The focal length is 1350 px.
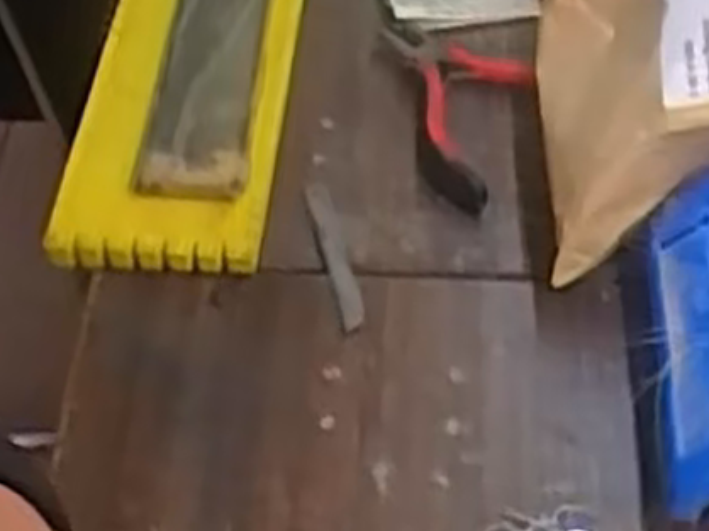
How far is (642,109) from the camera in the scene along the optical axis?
468 mm

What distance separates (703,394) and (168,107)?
0.807 ft

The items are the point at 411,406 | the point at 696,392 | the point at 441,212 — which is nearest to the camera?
the point at 696,392

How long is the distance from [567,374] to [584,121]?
0.092m

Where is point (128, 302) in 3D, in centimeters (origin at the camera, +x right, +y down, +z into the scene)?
(-8.4, 1.4, 50.5)

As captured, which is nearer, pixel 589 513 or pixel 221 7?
pixel 589 513

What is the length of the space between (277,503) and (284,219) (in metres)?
0.124

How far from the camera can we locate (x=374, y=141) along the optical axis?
22.11 inches

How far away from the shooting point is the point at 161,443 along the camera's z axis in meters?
0.462

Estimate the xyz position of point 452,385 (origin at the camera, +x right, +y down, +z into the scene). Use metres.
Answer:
(0.034, 0.042, 0.479)

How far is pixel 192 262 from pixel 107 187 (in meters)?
0.046

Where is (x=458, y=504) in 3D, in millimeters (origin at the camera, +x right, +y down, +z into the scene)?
(34, 79, 449)

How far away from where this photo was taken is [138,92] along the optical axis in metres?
0.556

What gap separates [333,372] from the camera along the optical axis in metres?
0.482

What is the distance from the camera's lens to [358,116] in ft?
1.878

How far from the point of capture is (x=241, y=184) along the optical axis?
52.1 centimetres

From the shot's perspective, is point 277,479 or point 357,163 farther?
point 357,163

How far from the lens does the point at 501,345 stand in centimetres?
49.1

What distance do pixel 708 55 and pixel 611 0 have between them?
0.252 feet

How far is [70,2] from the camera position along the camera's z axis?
83.9 centimetres

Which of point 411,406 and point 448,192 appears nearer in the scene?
point 411,406

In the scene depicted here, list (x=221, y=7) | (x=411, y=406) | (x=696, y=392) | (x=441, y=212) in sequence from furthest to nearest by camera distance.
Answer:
(x=221, y=7)
(x=441, y=212)
(x=411, y=406)
(x=696, y=392)

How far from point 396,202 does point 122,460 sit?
0.497 feet
